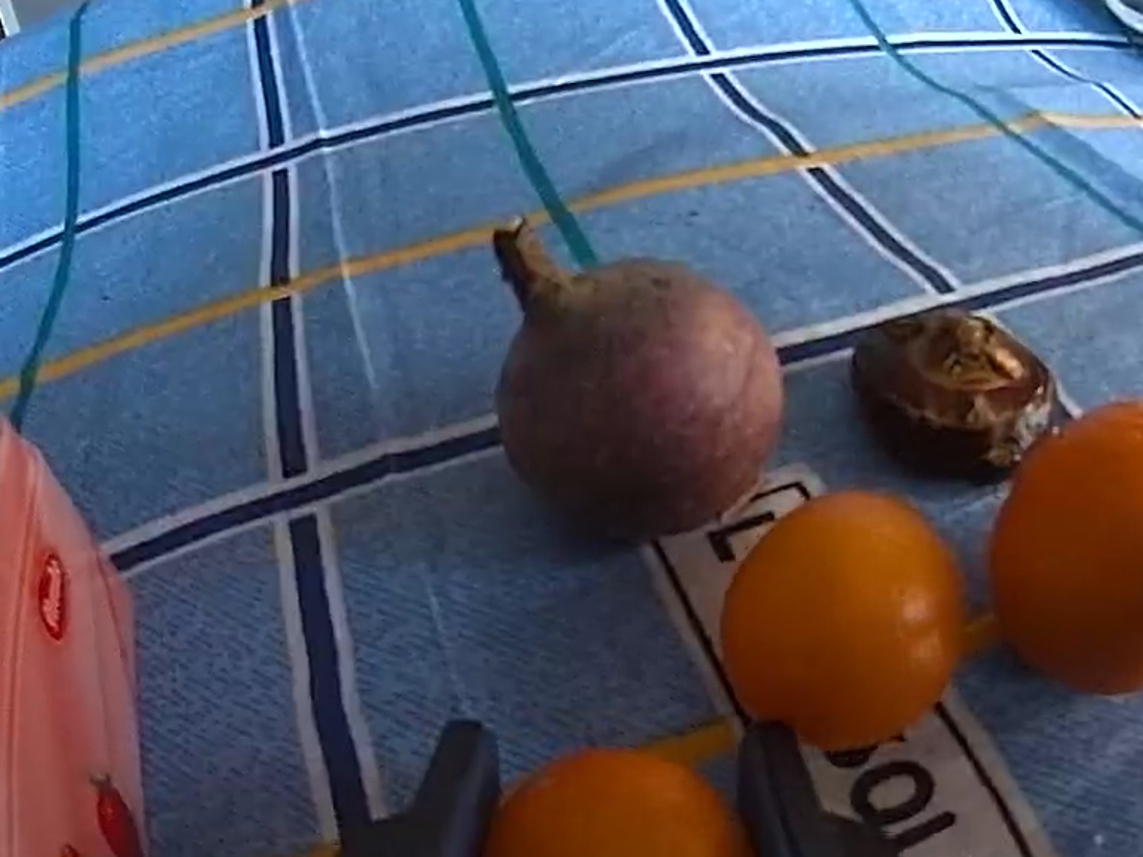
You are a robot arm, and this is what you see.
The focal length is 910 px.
Operator: Starting your eye at the dark brown wrinkled fruit @ (954,392) in the image and moving it to the purple round root, does your gaze move right or left?
A) left
B) right
Robot: A
Operator: To list the dark brown wrinkled fruit @ (954,392) ahead of the purple round root when naming things across the image from one edge to the other, which edge, left or right, do you begin at?
A) left
B) right
Robot: B
